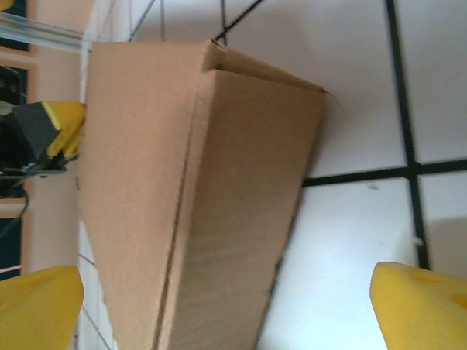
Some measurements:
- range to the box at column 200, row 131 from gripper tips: 2 inches
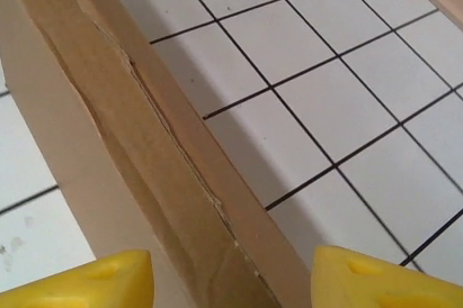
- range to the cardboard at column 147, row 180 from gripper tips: 4 inches
